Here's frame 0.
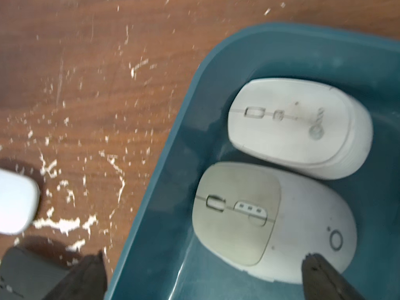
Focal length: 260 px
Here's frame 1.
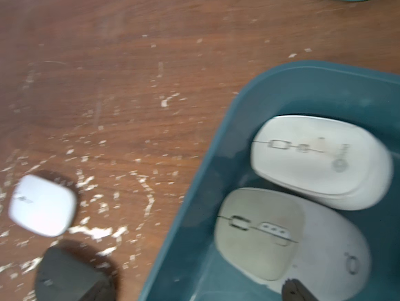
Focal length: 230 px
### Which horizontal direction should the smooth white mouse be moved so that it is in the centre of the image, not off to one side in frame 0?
Right.

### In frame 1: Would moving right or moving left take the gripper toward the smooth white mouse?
Right.

